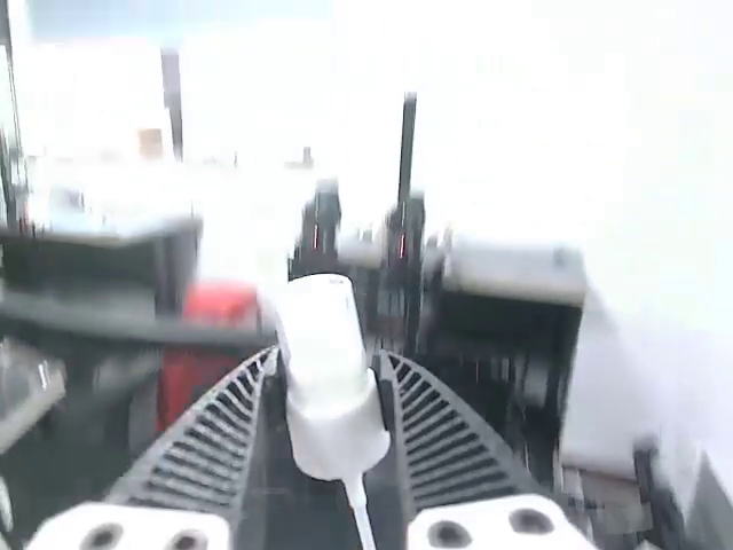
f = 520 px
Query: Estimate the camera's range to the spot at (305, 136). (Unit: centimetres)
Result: In camera coordinates, the spot at (305, 136) has a depth of 246.8cm.
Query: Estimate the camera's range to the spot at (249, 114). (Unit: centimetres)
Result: In camera coordinates, the spot at (249, 114) has a depth of 254.7cm.
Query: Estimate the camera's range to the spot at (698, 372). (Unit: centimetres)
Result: In camera coordinates, the spot at (698, 372) has a depth of 167.5cm.
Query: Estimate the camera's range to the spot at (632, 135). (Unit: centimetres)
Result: In camera coordinates, the spot at (632, 135) has a depth of 178.3cm.
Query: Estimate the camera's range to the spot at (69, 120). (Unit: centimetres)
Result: In camera coordinates, the spot at (69, 120) has a depth of 284.2cm.
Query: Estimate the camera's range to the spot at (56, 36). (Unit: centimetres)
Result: In camera coordinates, the spot at (56, 36) has a depth of 277.9cm.
